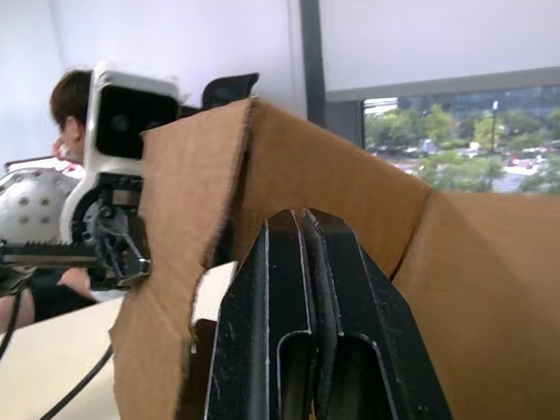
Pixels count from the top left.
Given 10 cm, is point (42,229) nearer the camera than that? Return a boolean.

false

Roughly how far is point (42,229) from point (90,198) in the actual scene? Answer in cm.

about 7.3 cm

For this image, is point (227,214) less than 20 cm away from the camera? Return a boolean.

true

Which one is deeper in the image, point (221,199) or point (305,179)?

point (305,179)

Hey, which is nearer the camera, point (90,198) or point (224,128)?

point (224,128)

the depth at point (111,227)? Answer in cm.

about 19.0 cm

